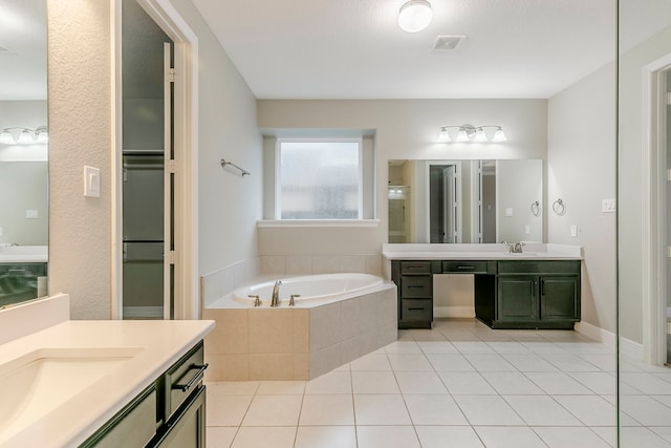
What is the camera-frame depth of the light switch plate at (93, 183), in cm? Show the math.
Opposite edges: (91, 166), (92, 197)
Physical size across the line of sight ≈ 11.7 cm
Size in pixels = √((92 − 91)² + (197 − 166)²) = 31 px
Focal length ≈ 350 px
Depth = focal length × physical size / size in pixels = 350 × 11.7 / 31 = 132.1 cm
